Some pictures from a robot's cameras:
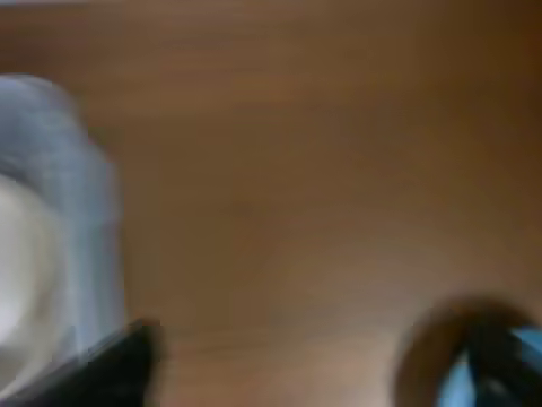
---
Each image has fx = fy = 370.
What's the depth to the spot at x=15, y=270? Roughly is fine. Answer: 15 in
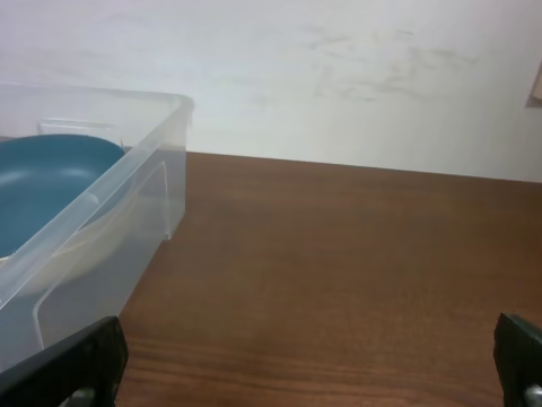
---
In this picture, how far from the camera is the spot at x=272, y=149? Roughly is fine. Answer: 24 in
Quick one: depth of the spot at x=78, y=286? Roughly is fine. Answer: 9 in
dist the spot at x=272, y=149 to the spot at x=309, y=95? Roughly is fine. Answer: 4 in
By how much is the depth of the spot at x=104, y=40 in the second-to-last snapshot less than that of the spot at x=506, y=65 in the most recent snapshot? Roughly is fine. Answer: 4 in
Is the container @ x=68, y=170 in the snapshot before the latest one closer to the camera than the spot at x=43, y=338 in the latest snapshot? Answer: Nope
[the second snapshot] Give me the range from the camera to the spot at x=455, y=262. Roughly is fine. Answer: 15 in
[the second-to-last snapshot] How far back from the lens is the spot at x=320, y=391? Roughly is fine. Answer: 15 in
